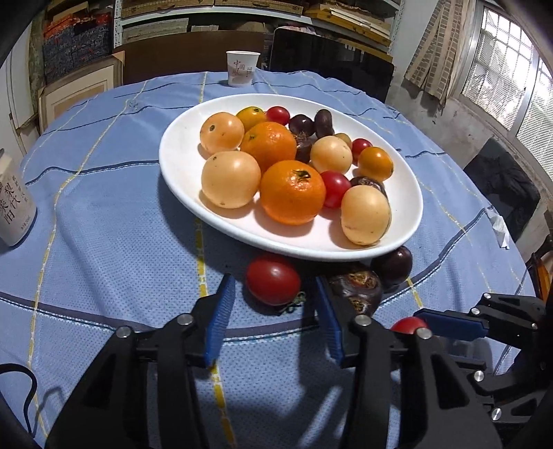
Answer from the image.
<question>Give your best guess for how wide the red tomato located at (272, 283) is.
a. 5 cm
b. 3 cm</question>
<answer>b. 3 cm</answer>
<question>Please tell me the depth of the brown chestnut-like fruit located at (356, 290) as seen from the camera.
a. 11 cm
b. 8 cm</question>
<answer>a. 11 cm</answer>
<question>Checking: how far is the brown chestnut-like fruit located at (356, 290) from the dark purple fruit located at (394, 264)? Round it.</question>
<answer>4 cm</answer>
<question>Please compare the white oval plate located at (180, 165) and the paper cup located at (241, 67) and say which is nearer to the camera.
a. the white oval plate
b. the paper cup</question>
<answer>a. the white oval plate</answer>
